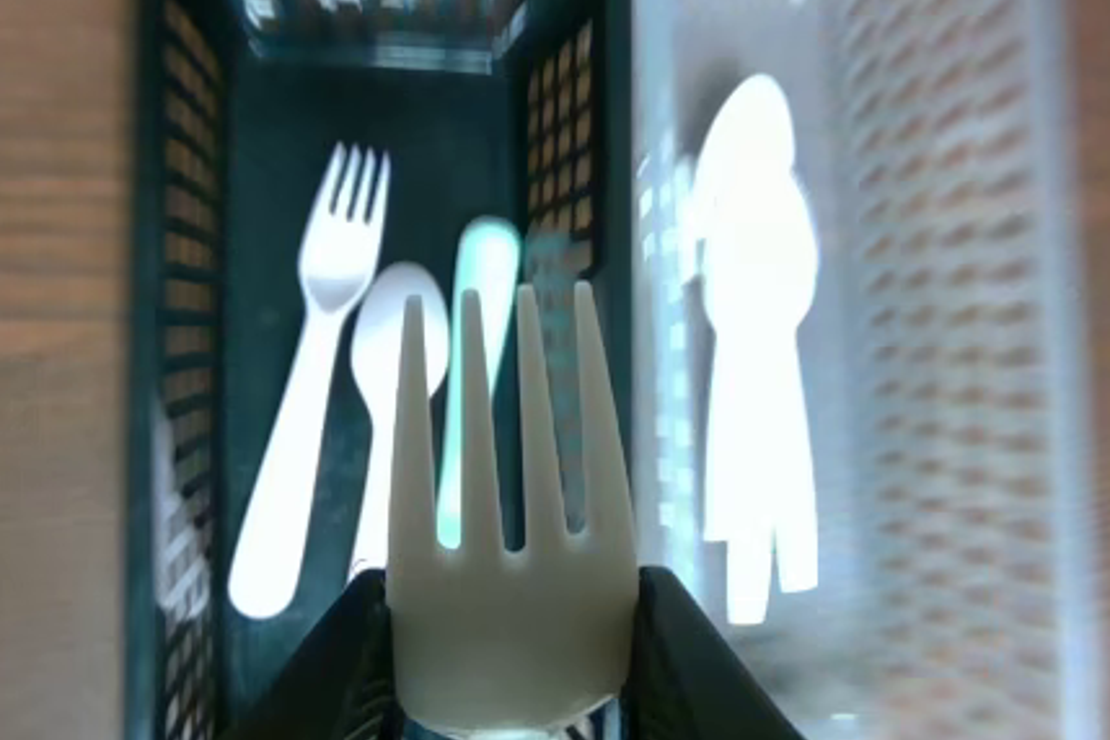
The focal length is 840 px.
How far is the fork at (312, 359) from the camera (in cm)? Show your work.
True size ≈ 16.1 cm
Endpoints: (249, 616), (364, 152)
Size in pixels = √((364 − 249)² + (616 − 152)²) = 478 px
Depth = focal length × true size / size in pixels = 840 × 16.1 / 478 = 28.3 cm
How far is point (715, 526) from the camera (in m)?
0.313
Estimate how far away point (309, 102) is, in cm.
28.9
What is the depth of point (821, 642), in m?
0.324
